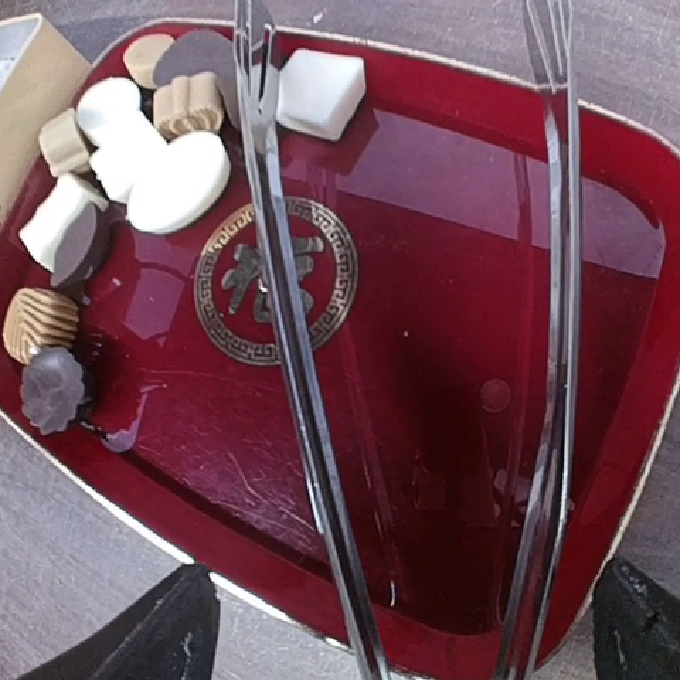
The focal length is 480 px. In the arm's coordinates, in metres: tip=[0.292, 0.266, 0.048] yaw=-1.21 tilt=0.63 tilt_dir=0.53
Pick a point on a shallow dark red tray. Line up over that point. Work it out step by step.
Shallow dark red tray: pixel (424, 208)
Where the gripper would land: (419, 555)
Offset right in the image ≈ 0.004 m
Offset up in the image ≈ 0.102 m
Image right, in the arm's axes = (cos(yaw), sin(yaw)) = (cos(-1.21), sin(-1.21)) = (0.353, -0.936)
Image up, in the arm's axes = (-sin(yaw), cos(yaw)) = (0.936, 0.353)
Move = offset right × image right + offset up × image up = 0.004 × (0.353, -0.936) + 0.102 × (0.936, 0.353) = (0.097, 0.032) m
Goal = tip + move = (0.292, 0.266) + (0.097, 0.032) = (0.389, 0.298) m
Length of the move = √(0.097² + 0.032²) = 0.102 m
Already lined up (within 0.02 m)? 0.102 ≥ 0.02, so no
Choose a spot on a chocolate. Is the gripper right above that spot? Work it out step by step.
Chocolate: pixel (81, 254)
Where the gripper would land: (419, 555)
Offset right in the image ≈ -0.114 m
Offset up in the image ≈ 0.094 m
Image right, in the arm's axes = (cos(yaw), sin(yaw)) = (cos(-1.21), sin(-1.21)) = (0.353, -0.936)
Image up, in the arm's axes = (-sin(yaw), cos(yaw)) = (0.936, 0.353)
Move = offset right × image right + offset up × image up = -0.114 × (0.353, -0.936) + 0.094 × (0.936, 0.353) = (0.048, 0.140) m
Goal = tip + move = (0.292, 0.266) + (0.048, 0.140) = (0.340, 0.406) m
Length of the move = √(0.048² + 0.140²) = 0.148 m
Lined up (within 0.02 m)? 0.148 ≥ 0.02, so no
